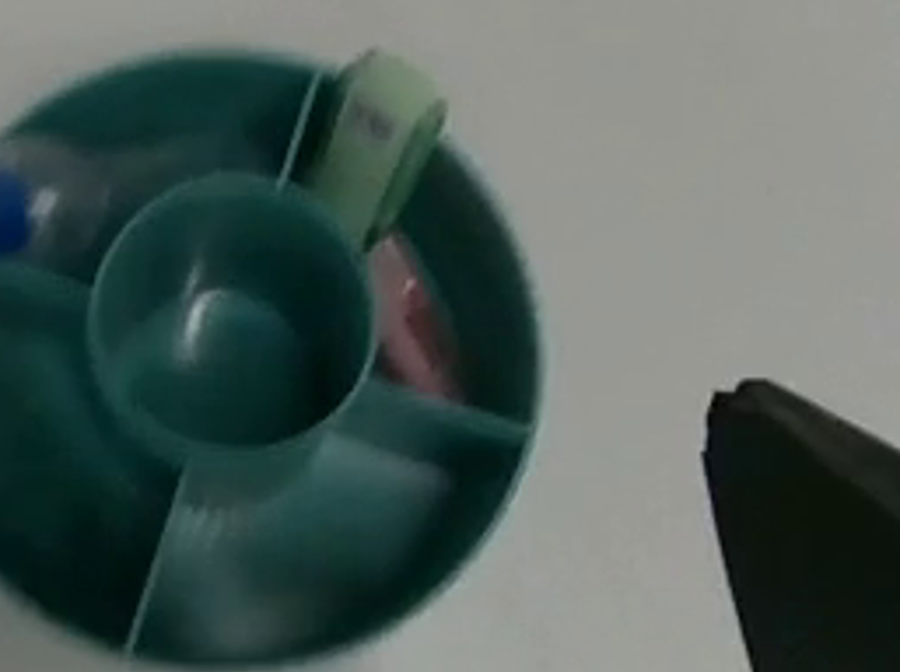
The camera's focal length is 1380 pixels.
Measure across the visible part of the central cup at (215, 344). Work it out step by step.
Actual size ≈ 6.5 cm
Opposite edges: (126, 434), (334, 226)
Apparent size = √((334 − 126)² + (434 − 226)²) = 294 px
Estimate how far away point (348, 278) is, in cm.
30.7
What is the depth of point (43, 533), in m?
0.358
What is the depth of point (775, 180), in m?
0.454
